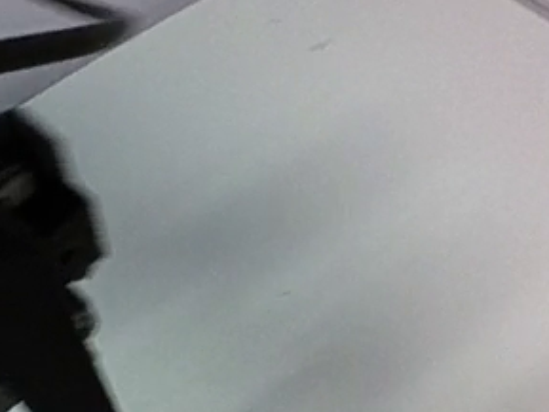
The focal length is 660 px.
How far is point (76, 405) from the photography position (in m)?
0.109

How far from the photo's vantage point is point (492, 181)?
0.471m

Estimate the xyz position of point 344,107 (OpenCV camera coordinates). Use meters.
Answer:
(0.059, -0.082, 0.538)

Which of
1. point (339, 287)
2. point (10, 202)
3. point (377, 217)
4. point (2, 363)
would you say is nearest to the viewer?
point (2, 363)

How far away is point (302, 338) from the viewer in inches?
16.24

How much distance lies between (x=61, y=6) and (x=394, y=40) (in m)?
0.317

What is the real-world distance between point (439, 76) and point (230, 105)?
0.595 ft

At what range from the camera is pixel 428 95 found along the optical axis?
0.534 meters

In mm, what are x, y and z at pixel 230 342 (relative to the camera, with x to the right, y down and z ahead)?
(-28, 89, 418)

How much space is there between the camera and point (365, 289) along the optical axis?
0.429 m

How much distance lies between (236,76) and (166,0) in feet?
0.522

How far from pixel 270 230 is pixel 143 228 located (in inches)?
3.84

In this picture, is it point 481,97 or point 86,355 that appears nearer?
point 86,355

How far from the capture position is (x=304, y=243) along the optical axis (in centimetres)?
45.9

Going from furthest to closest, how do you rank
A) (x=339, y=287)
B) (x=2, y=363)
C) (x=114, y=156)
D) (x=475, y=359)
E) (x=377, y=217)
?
(x=114, y=156)
(x=377, y=217)
(x=339, y=287)
(x=475, y=359)
(x=2, y=363)

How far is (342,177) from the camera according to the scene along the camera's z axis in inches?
19.36

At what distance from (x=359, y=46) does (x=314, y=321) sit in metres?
0.280

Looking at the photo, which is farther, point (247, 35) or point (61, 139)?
point (247, 35)

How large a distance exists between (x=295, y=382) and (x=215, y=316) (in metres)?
0.074

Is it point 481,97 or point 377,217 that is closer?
point 377,217

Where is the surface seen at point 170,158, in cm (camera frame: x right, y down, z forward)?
(-8.4, -3.9, 52.9)

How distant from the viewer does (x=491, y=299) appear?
413 millimetres

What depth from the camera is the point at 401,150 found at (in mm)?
500
